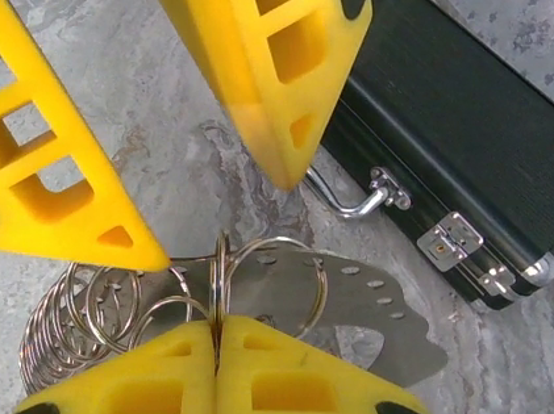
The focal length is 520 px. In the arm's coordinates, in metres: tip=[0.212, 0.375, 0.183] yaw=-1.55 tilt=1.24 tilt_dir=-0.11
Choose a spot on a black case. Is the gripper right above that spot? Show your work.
Black case: pixel (508, 182)
Going straight down, the gripper lands: below the picture
Error right in the picture ≈ 0.242 m
Error up in the picture ≈ 0.183 m
Picture right, in the arm's axes = (cos(yaw), sin(yaw)) = (cos(-1.55), sin(-1.55)) = (0.021, -1.000)
Picture up, in the arm's axes = (-sin(yaw), cos(yaw)) = (1.000, 0.021)
Move = error right * picture right + error up * picture up = 0.242 * (0.021, -1.000) + 0.183 * (1.000, 0.021) = (0.188, -0.238) m
Target = tip + move = (0.212, 0.375) + (0.188, -0.238) = (0.400, 0.137) m
Distance to move = sqrt(0.188^2 + (-0.238)^2) = 0.303 m
Lined up (within 0.02 m)? 0.303 >= 0.02, so no
